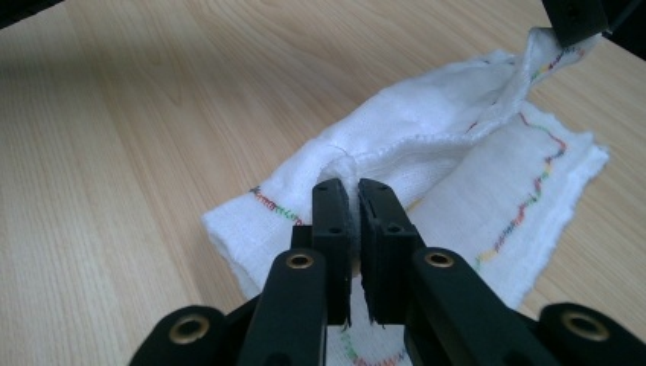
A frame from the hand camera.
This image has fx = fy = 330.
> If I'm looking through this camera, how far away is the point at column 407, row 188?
16.1 cm.
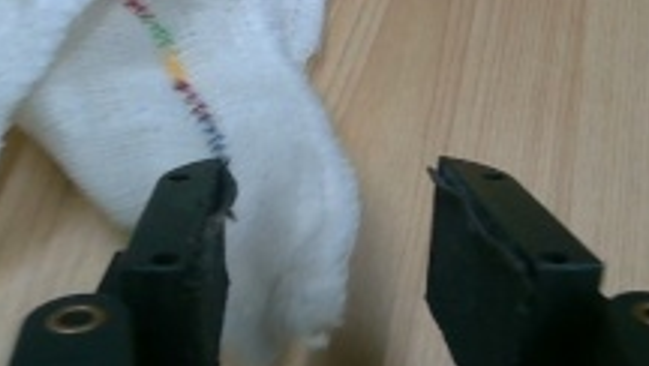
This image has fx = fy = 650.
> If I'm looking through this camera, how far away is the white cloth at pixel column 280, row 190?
11.7 cm.
